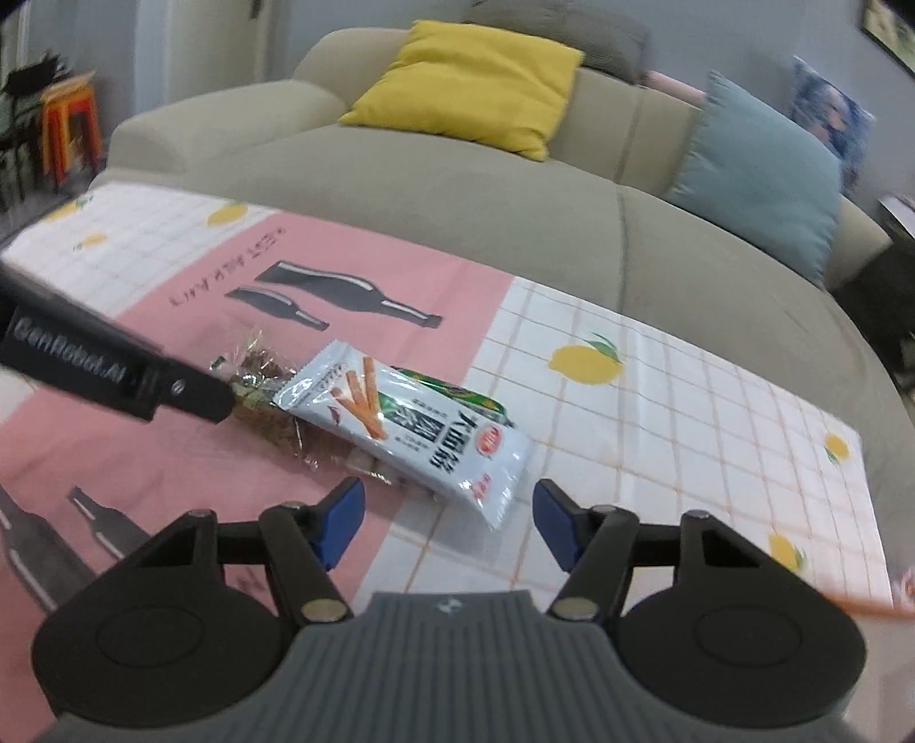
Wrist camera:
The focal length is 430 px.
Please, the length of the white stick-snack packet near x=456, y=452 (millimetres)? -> about 138 millimetres
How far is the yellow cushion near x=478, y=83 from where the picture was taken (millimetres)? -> about 749 millimetres
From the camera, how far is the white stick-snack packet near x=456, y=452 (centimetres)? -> about 22.3 centimetres
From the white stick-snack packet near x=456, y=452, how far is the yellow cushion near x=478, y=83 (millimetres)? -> about 864 millimetres
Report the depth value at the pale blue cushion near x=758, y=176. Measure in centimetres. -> about 70.1 centimetres
